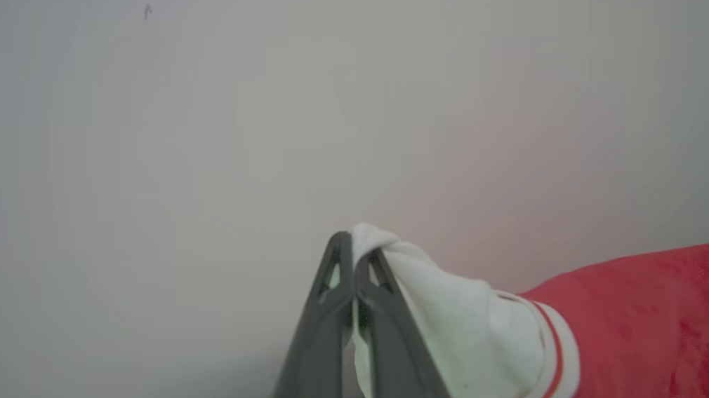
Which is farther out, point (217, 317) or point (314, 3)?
Point (217, 317).
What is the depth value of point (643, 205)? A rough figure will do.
33 cm.
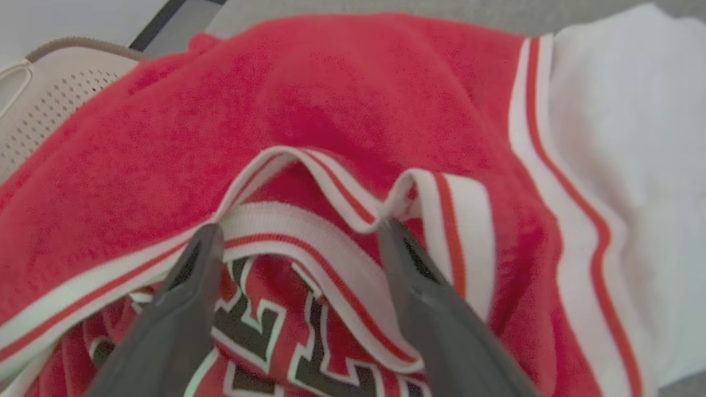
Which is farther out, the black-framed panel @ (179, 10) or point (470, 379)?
The black-framed panel @ (179, 10).
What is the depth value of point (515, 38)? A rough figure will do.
16 cm.
